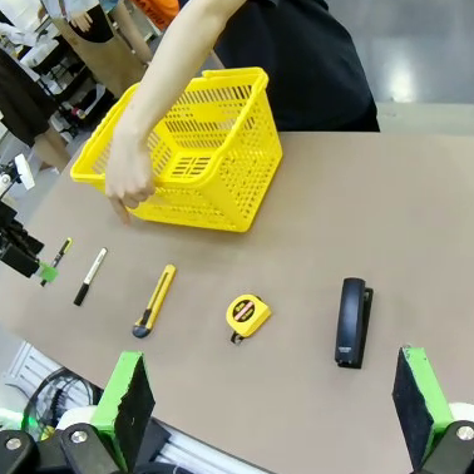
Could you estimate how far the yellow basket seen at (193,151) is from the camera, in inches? 39.1 in
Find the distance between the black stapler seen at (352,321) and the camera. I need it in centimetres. 57.5 cm
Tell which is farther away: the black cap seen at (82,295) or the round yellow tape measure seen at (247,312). The black cap
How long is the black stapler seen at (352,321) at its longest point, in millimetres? 120 mm
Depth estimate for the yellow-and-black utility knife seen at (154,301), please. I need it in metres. 0.781 m
